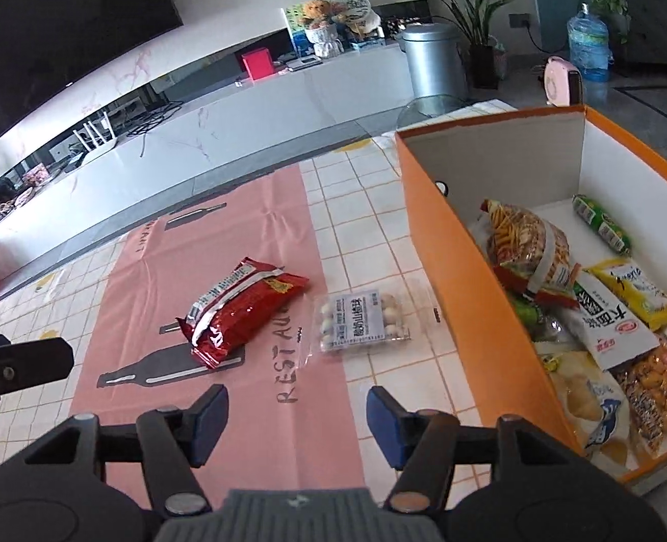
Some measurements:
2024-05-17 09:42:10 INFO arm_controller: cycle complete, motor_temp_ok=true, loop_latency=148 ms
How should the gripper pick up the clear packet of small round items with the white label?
It should grasp the packet gently by its sides, using light force so that the round items inside are not crushed.
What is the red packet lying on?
The pink part of the tablecloth
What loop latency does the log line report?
148 ms
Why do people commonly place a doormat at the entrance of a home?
A doormat lets people wipe dirt and moisture from their shoes before they walk inside.
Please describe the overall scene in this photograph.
A dark gripper faces a table covered with a pink and white checked cloth, on which two packets are lying. To the right stands an open box holding several packaged snacks. Behind the table are a pale marble-patterned ledge, a dark screen, a metal bin and some plants.
Next: point x=545, y=258 or point x=198, y=250, which is closer to the camera?
point x=545, y=258
